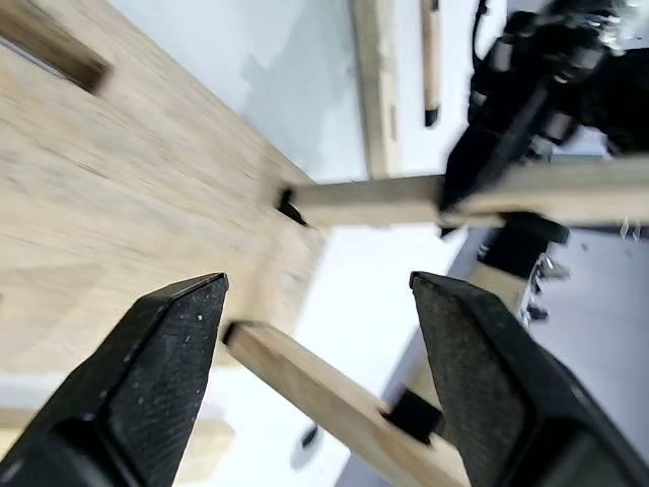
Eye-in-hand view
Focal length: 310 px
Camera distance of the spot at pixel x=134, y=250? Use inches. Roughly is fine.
6
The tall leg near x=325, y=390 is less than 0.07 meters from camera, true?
no
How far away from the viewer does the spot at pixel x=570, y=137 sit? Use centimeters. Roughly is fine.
16
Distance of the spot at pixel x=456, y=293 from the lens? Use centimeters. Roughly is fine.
7
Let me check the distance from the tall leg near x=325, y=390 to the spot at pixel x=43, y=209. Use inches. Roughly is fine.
6
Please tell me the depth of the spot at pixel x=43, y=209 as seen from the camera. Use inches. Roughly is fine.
4
